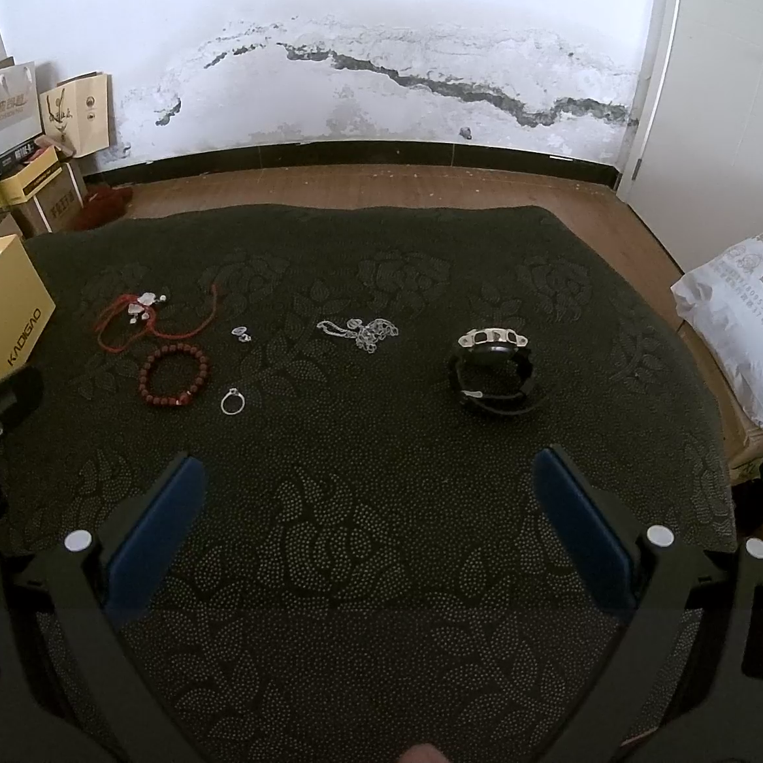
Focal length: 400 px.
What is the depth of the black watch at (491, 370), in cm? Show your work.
Real size ≈ 6.6 cm
Opposite edges: (481, 329), (503, 416)
Apparent size = √((503 − 481)² + (416 − 329)²) = 90 px
Distance = focal length × real size / apparent size = 400 × 6.6 / 90 = 29.3 cm
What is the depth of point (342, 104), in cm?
134.8
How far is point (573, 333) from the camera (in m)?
0.343
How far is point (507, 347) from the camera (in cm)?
28.3
